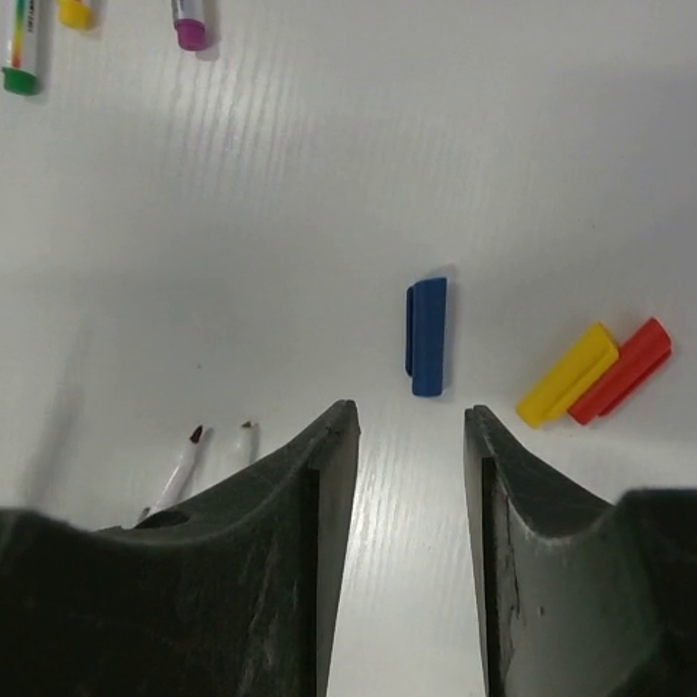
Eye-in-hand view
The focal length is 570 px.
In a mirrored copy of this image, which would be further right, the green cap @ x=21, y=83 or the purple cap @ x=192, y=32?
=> the green cap
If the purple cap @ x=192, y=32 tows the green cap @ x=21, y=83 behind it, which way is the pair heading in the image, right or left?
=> right
